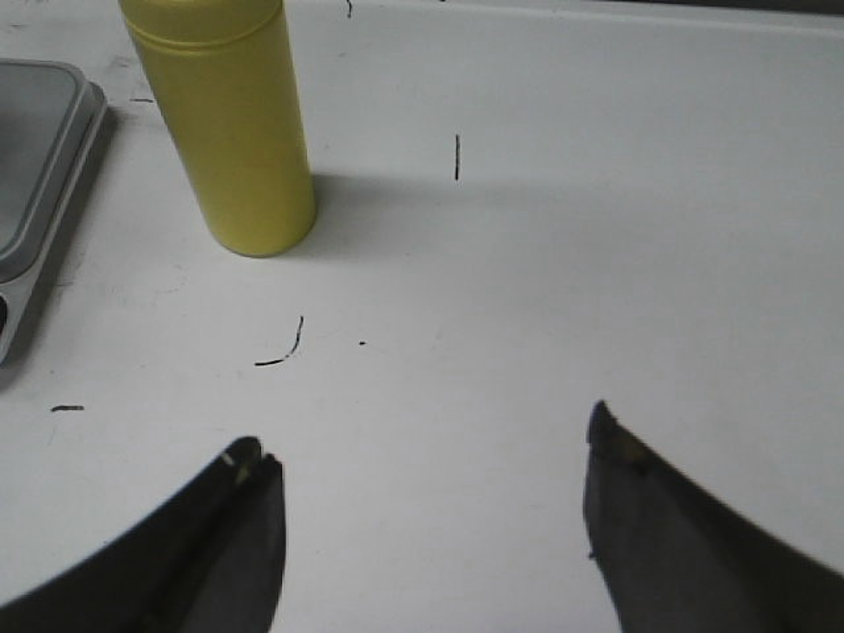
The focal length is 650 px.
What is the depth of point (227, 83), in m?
0.262
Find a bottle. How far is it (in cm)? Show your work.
Pixel: (227, 111)
Edges: (169, 132), (299, 111)
Apparent size = √((299 - 169)² + (132 - 111)²) = 132 px
True size ≈ 5.9 cm
Distance from the camera = focal length · true size / apparent size = 650 · 5.9 / 132 = 29.1 cm
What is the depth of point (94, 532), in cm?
29.5
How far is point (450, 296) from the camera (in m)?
0.365
